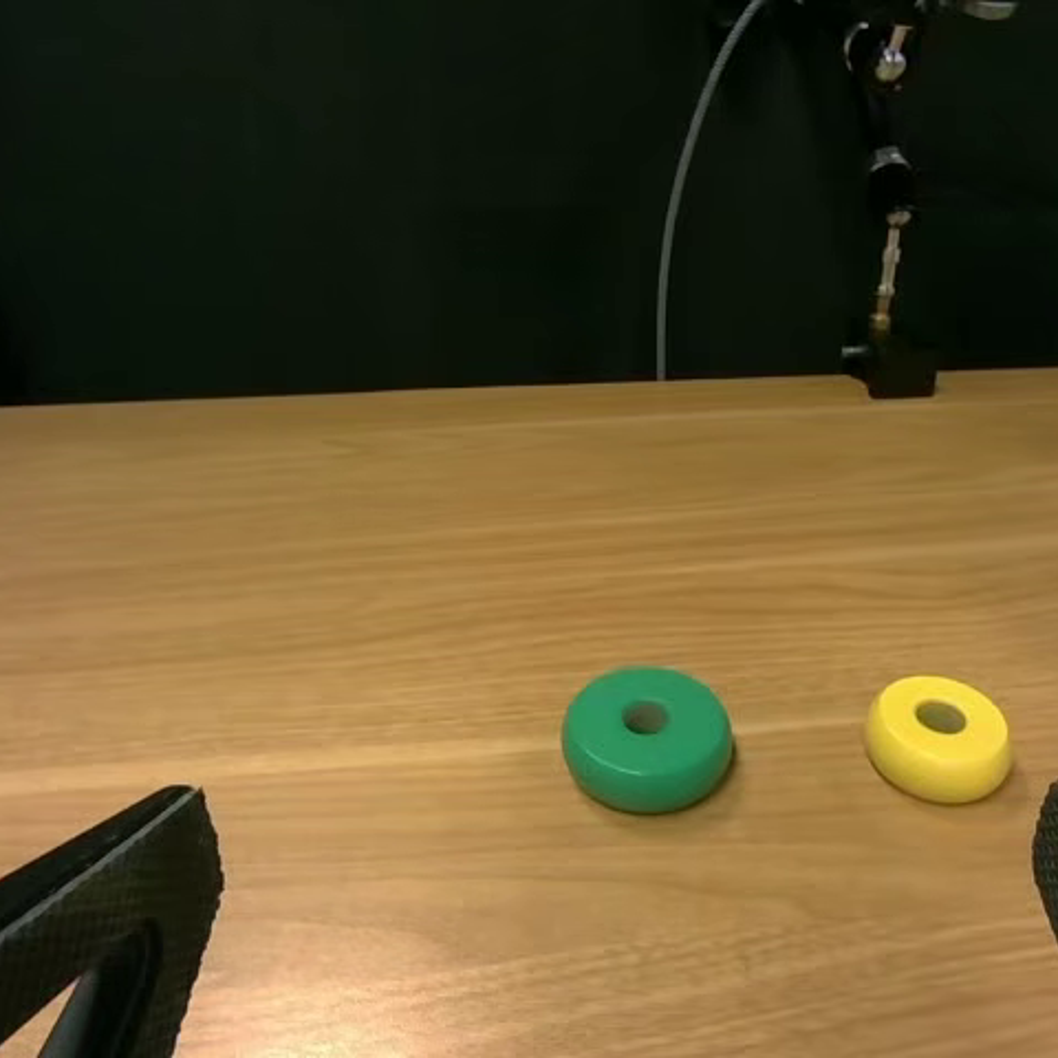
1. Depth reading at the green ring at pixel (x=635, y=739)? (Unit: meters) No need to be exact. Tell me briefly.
Estimated at 0.28 m.
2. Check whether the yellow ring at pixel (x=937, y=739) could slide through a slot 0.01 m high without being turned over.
No
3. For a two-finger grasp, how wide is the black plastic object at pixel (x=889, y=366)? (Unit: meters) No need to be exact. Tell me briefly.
Approximately 0.04 m.
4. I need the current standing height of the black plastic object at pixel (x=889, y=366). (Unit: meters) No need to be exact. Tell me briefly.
I'd say 0.03 m.
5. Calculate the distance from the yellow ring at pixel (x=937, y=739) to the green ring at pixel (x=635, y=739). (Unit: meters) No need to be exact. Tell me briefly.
The distance is about 0.10 m.
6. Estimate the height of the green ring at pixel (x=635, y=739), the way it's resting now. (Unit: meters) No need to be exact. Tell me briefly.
It's 0.02 m tall.
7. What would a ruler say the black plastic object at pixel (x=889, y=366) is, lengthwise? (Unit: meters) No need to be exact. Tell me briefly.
Best guess, 0.06 m.
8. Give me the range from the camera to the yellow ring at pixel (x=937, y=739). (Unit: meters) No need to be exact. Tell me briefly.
0.28 m, roughly.
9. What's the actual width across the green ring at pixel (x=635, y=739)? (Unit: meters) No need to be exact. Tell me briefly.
About 0.06 m across.
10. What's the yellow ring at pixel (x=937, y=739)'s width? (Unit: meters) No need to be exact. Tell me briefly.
0.05 m wide.
